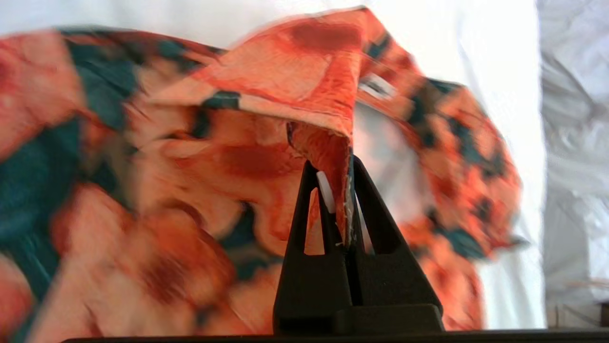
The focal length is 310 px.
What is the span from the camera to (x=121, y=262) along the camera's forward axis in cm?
18.7

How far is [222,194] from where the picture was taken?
0.217m

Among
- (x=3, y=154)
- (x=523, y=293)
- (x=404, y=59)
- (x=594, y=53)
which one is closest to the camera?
(x=3, y=154)

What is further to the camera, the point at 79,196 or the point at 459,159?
the point at 459,159

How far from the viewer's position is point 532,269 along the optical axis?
49.4 centimetres

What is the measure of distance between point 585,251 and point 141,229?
1.154m

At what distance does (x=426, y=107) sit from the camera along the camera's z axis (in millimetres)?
323

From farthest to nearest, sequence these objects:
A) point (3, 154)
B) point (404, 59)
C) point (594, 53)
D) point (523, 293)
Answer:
1. point (594, 53)
2. point (523, 293)
3. point (404, 59)
4. point (3, 154)

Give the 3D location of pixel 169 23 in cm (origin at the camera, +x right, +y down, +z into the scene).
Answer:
(-9.8, -10.9, 21.8)

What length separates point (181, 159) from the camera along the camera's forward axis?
0.669 ft

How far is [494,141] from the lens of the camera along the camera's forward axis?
425mm

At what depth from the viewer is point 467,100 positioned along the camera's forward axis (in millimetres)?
381

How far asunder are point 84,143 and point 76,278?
0.256ft

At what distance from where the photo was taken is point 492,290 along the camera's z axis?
434mm

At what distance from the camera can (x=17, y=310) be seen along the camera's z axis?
0.520 ft

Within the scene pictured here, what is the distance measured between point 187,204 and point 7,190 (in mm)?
91

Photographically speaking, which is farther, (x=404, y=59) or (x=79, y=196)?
(x=404, y=59)

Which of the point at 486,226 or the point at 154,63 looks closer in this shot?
the point at 154,63

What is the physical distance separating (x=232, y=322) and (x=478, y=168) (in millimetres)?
355

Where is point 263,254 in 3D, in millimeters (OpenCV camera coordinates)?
(-31, 58, 225)

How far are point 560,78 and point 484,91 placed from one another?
25.37 inches

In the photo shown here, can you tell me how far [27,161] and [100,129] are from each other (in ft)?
0.128

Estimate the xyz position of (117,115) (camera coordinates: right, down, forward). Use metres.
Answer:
(-0.116, -0.037, 0.188)
